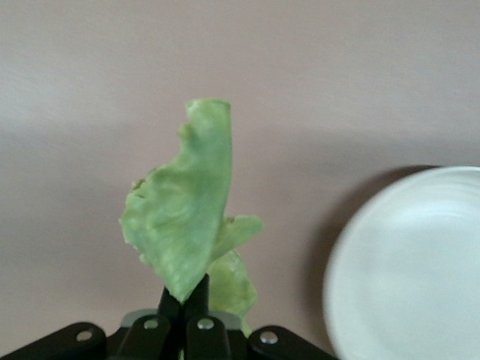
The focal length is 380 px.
More than 6.8 centimetres wide: is that true of the crinkled leaf? (Y/N) N
From end to end, how long is the crinkled leaf (cm)? 6.3 centimetres
what depth is the crinkled leaf at
Answer in cm. 13.3 centimetres
